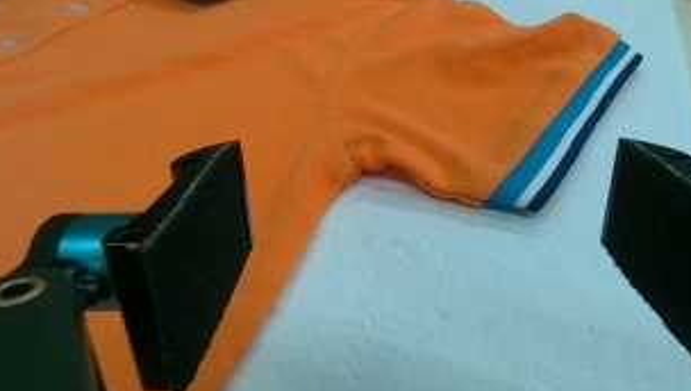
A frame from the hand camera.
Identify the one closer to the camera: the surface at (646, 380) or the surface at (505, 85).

The surface at (646, 380).

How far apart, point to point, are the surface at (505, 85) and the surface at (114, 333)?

It comes to 18.7 cm.

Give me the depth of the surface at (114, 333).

Roughly 14.3 cm.

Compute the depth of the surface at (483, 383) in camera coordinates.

13.0 cm or so.

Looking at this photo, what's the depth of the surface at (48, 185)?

It's roughly 19.7 cm from the lens.

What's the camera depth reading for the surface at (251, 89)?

The camera is 24.0 cm from the surface at (251, 89).

